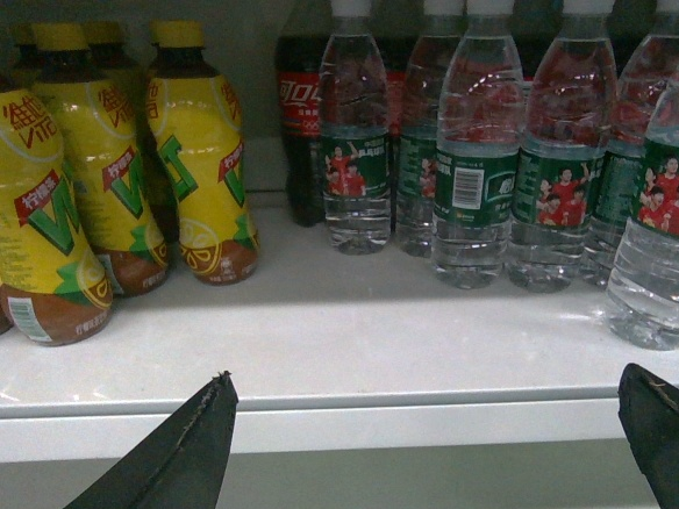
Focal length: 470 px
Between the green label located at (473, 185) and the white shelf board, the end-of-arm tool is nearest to the white shelf board.
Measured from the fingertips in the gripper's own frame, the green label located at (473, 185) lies 0.063 m right, 0.041 m down and 0.269 m forward.
